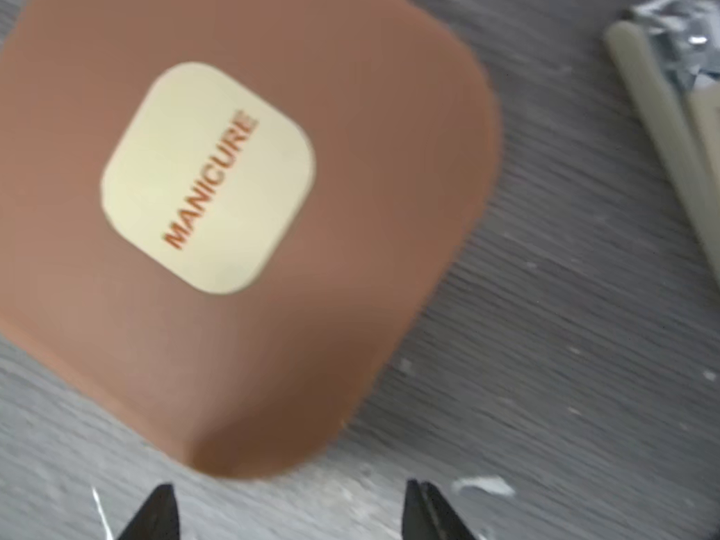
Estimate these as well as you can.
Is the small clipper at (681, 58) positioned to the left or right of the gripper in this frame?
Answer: Right
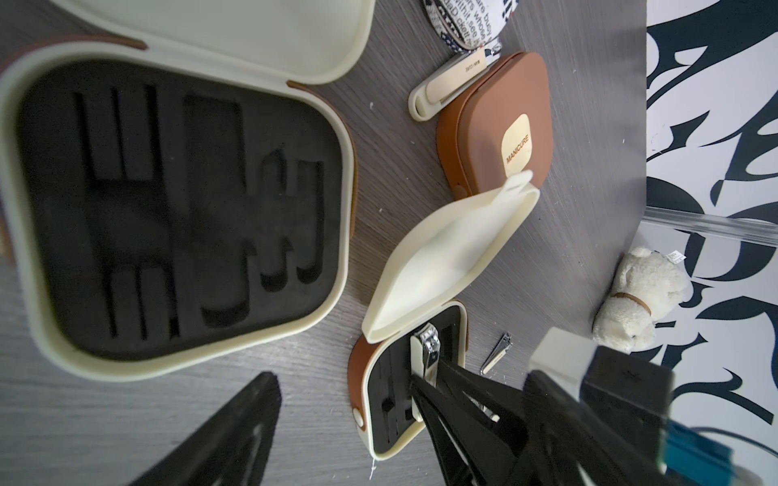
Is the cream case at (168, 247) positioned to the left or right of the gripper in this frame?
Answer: Left
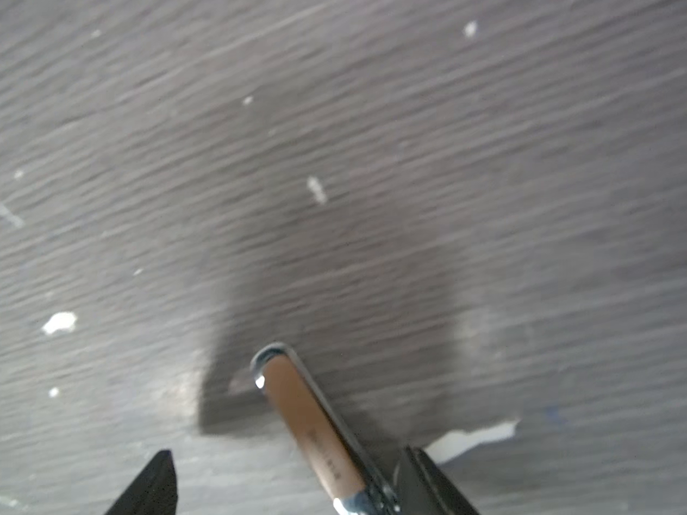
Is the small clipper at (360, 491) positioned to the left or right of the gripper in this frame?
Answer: Right
